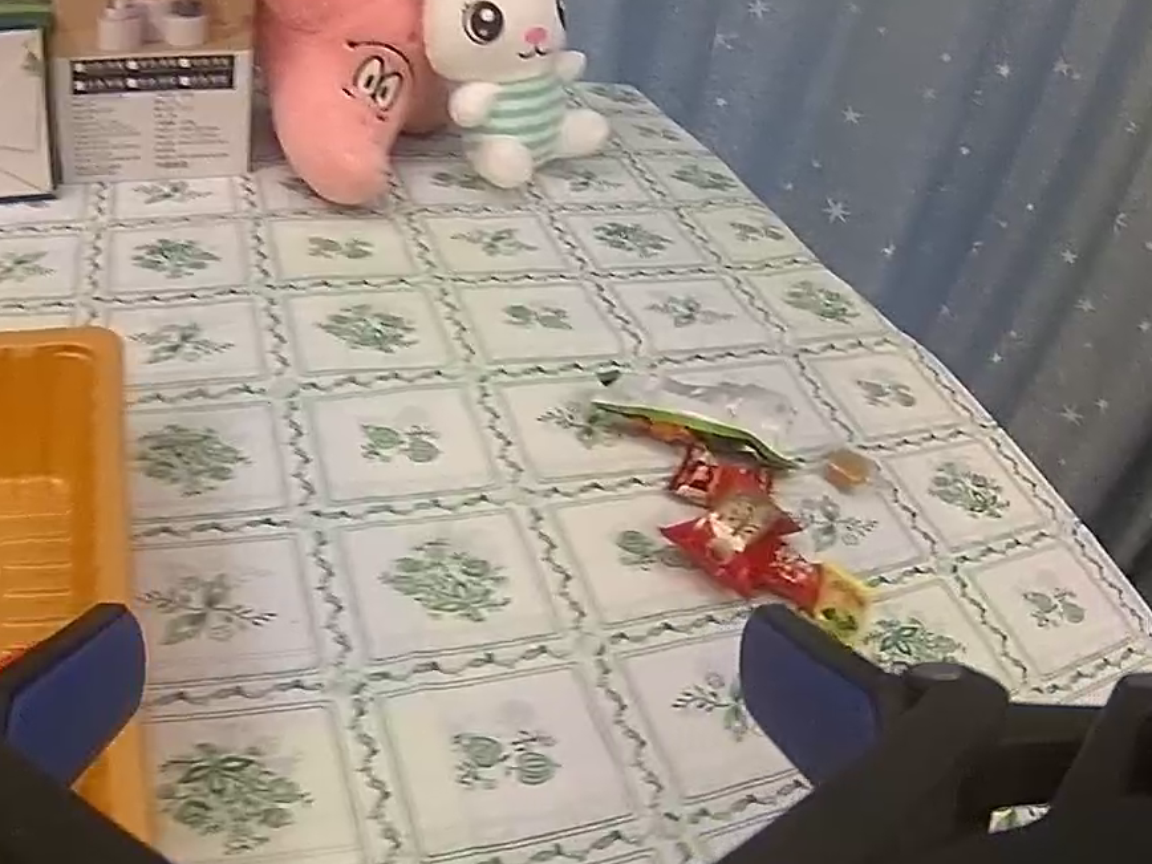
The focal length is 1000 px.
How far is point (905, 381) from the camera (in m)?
0.576
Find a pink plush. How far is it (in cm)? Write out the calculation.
Pixel: (340, 19)
Edges: (260, 67), (421, 29)
Size in the image = sqrt((421 - 260)^2 + (67 - 29)^2) = 165 px
Actual size: about 11.6 cm
Distance = focal length * actual size / size in the image = 1000 * 11.6 / 165 = 70.3 cm
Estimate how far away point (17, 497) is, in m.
0.420
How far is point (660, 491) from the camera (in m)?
0.478
